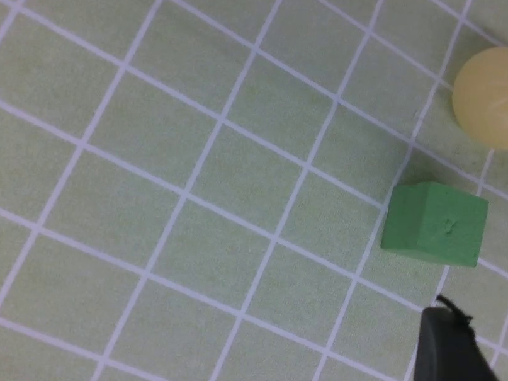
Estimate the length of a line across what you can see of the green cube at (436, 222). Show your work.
Real size ≈ 4.7 cm
Endpoints: (388, 212), (483, 233)
Size in pixels = √((483 − 388)² + (233 − 212)²) = 97 px
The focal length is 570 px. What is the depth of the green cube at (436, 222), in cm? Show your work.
Distance from the camera = focal length × real size / size in pixels = 570 × 4.7 / 97 = 27.6 cm
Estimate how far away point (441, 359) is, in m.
0.095
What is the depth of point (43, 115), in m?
0.238
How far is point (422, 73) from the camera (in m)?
0.311
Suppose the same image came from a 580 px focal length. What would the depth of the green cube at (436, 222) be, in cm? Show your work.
Distance from the camera = focal length × real size / size in pixels = 580 × 4.7 / 97 = 28.1 cm
